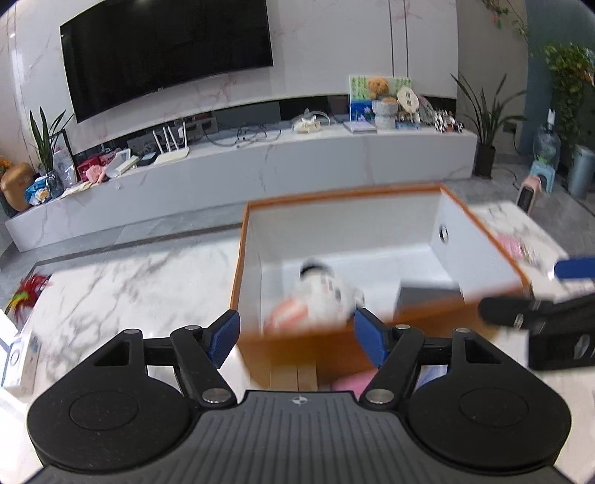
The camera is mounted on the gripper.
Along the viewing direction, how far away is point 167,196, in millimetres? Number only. 1363
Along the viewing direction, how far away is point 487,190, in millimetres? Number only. 1378
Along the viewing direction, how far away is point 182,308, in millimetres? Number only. 382
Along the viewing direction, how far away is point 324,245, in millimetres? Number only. 416
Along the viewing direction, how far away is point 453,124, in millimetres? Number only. 1336
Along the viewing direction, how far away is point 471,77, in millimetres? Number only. 1291
